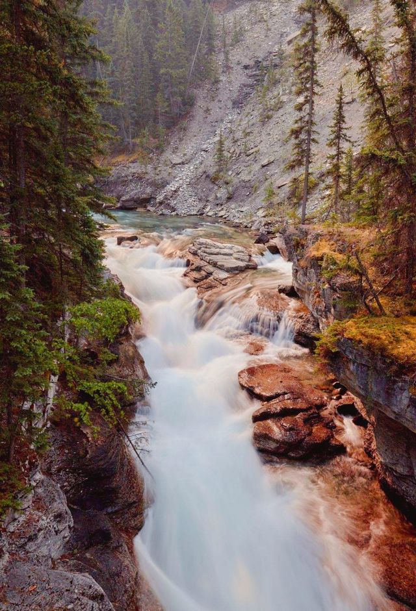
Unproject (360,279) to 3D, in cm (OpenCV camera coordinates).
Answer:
(312, -53, 637)

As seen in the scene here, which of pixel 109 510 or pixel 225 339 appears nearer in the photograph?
pixel 109 510

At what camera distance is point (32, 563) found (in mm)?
3812

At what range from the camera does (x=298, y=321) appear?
12.7 metres

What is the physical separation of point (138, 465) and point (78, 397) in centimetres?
222

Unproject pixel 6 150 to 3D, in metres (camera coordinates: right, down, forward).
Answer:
(-3.64, -2.79, 5.61)

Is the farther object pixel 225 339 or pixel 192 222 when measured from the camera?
pixel 192 222

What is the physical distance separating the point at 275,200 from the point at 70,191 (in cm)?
3134

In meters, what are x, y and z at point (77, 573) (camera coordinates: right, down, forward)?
(-1.73, 3.56, 4.12)

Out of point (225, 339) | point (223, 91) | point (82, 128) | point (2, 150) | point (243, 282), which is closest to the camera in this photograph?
point (2, 150)

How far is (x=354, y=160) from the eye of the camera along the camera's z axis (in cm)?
713

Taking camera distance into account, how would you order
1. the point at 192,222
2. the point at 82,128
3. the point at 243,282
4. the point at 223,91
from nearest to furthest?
the point at 82,128 < the point at 243,282 < the point at 192,222 < the point at 223,91

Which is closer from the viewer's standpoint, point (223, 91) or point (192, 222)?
point (192, 222)

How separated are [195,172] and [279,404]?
46063 mm

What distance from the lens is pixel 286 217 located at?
90.0 ft

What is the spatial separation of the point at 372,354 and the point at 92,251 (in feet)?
20.0

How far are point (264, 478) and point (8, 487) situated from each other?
19.1ft

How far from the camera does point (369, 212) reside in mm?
6965

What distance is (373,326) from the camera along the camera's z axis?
20.5 feet

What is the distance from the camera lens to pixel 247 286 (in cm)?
1614

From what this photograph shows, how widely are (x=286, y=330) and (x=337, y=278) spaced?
470 centimetres

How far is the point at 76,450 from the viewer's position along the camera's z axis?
218 inches

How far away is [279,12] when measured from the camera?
244 feet
